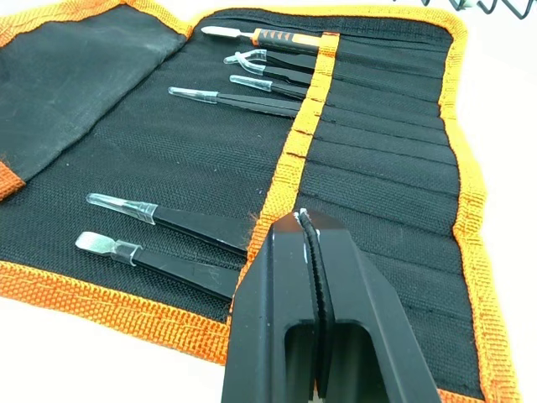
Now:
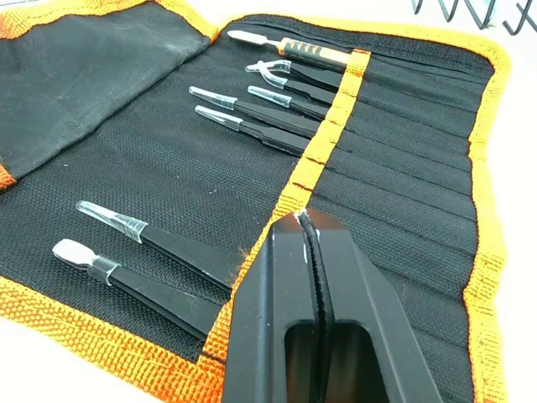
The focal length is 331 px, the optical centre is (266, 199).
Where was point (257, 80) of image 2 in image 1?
[236, 70]
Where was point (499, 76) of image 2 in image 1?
[458, 44]
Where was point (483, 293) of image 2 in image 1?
[470, 227]
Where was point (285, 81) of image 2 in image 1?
[264, 67]
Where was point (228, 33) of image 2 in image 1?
[202, 29]
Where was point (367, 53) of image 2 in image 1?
[336, 34]
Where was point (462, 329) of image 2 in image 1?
[456, 259]
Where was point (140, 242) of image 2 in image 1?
[154, 223]
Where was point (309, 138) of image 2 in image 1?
[294, 117]
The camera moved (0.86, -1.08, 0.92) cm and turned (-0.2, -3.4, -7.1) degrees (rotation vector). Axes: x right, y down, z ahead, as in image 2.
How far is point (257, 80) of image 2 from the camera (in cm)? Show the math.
In image 1: (236, 70)
Lens distortion: small
With the camera's turn undone = (236, 70) rotated by (0.2, 3.4, 7.1) degrees = (272, 67)
Disparity in x = 272 - 257 = 15 px
Pixels from centre = 272 - 266 = 6 px
Depth = (focal length * move right - pixels from centre * move ahead) / disparity = (331 * 0.86 - 6 * 0.92) / 15 = (284.66 - 5.52) / 15 = 279.14 / 15 = 18.6 cm
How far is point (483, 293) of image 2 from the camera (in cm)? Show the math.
In image 1: (470, 227)
Lens distortion: small
With the camera's turn undone = (470, 227) rotated by (0.2, 3.4, 7.1) degrees = (493, 254)
Disparity in y = 254 - 293 = -39 px
Pixels from centre = 254 - 199 = 55 px
Depth = (focal length * move down - pixels from centre * move ahead) / disparity = (331 * (-1.08) - 55 * 0.92) / (-39) = (-357.48 - 50.6) / (-39) = -408.08 / (-39) = 10.5 cm
